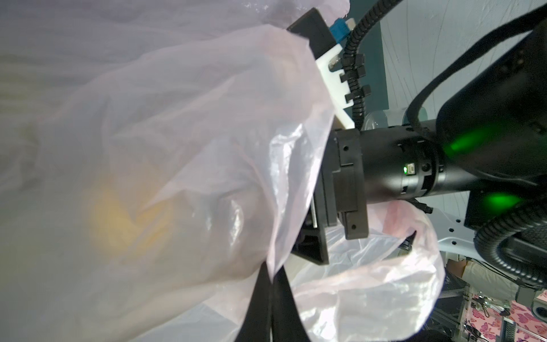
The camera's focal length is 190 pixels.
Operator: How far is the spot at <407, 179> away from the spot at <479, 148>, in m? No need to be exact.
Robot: roughly 0.04 meters
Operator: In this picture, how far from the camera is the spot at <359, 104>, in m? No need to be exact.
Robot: Around 0.14 meters.
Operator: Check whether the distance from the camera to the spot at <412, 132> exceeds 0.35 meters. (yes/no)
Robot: no
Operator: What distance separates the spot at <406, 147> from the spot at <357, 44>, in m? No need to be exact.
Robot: It comes to 0.07 meters.
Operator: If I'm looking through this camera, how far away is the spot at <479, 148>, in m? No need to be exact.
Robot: Roughly 0.11 meters.
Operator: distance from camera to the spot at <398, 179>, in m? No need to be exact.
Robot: Looks like 0.14 meters.
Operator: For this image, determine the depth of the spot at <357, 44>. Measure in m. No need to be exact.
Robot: About 0.12 meters from the camera.
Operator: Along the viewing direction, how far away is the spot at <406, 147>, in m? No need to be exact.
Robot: Roughly 0.14 meters from the viewpoint.
